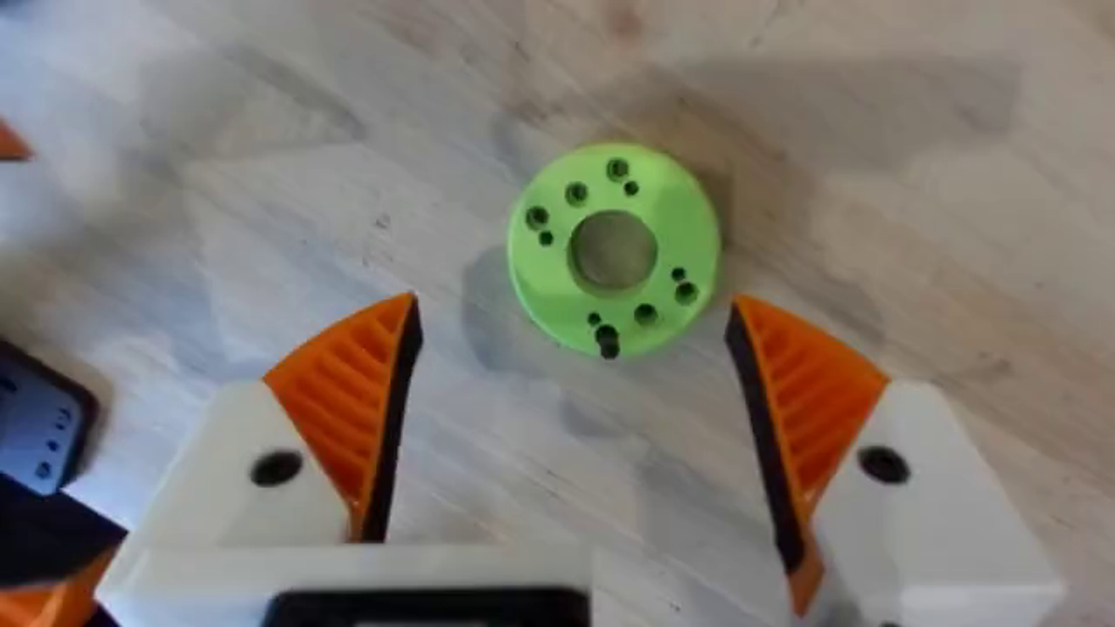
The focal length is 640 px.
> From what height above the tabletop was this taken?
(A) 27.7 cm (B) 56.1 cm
(A)
